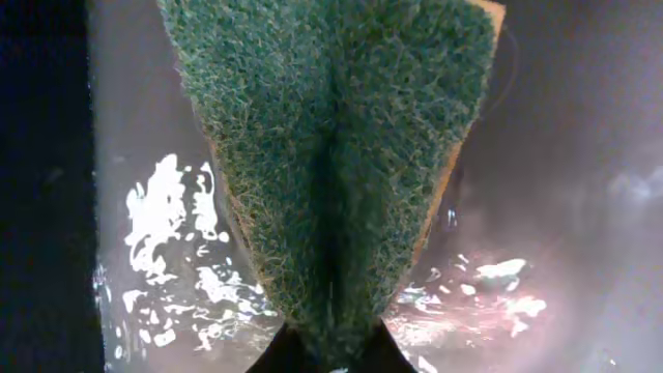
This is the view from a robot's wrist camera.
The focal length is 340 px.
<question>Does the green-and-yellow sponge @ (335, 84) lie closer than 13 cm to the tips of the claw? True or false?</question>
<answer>true</answer>
